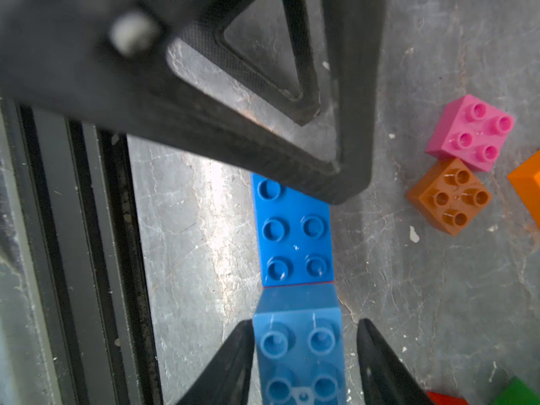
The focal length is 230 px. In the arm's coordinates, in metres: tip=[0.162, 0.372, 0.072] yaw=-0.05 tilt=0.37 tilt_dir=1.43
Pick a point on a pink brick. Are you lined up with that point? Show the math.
Pink brick: at (473, 128)
Where the gripper would land: (305, 331)
Gap right in the image ≈ 0.097 m
Gap up in the image ≈ 0.087 m
Image right, in the arm's axes = (cos(yaw), sin(yaw)) = (cos(-0.05), sin(-0.05)) = (0.999, -0.050)
Image up, in the arm's axes = (-sin(yaw), cos(yaw)) = (0.050, 0.999)
Move = gap right · image right + gap up · image up = 0.097 · (0.999, -0.050) + 0.087 · (0.050, 0.999) = (0.101, 0.082) m
New position = tip + move = (0.162, 0.372) + (0.101, 0.082) = (0.263, 0.454) m
Length of the move = √(0.101² + 0.082²) = 0.130 m
Lined up (within 0.02 m)? 0.130 ≥ 0.02, so no
